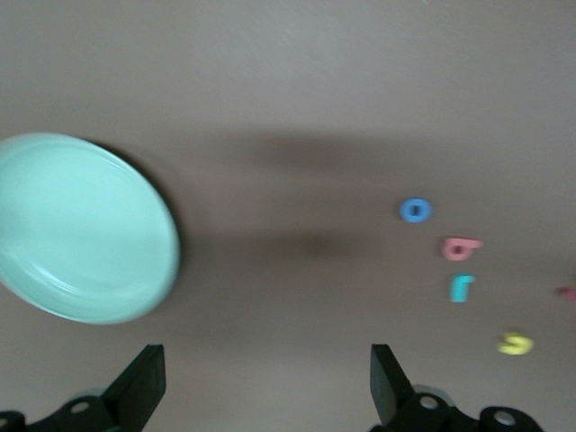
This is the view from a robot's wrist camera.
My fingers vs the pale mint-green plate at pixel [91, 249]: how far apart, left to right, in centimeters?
Left 20.4 cm
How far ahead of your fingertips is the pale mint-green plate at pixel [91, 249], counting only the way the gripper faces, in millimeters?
~209 mm
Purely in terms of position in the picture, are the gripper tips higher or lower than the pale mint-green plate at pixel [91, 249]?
Lower
